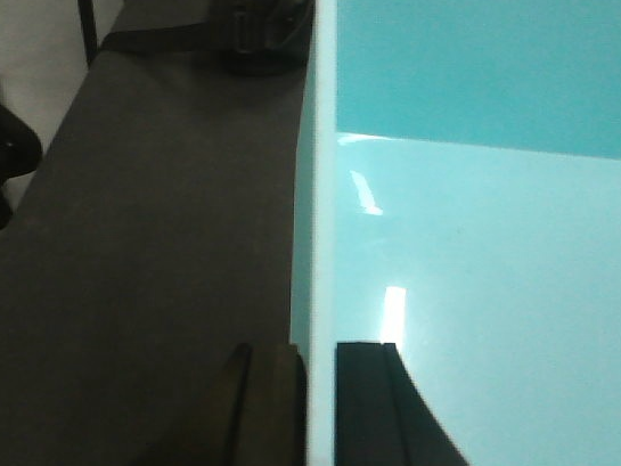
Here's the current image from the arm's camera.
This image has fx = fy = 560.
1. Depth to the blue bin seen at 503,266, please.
Seen from the camera, the blue bin seen at 503,266 lies at a depth of 21.8 cm.
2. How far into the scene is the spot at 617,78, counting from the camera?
The picture puts the spot at 617,78 at a depth of 21.6 cm.
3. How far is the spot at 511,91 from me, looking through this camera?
Measured from the camera, the spot at 511,91 is 22.2 cm away.
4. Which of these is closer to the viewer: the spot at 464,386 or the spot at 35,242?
Of the spot at 464,386 and the spot at 35,242, the shallower in depth is the spot at 464,386.
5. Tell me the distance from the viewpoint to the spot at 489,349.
The estimated depth of the spot at 489,349 from the camera is 20.8 cm.
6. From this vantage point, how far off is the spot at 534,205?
The estimated depth of the spot at 534,205 from the camera is 22.7 cm.
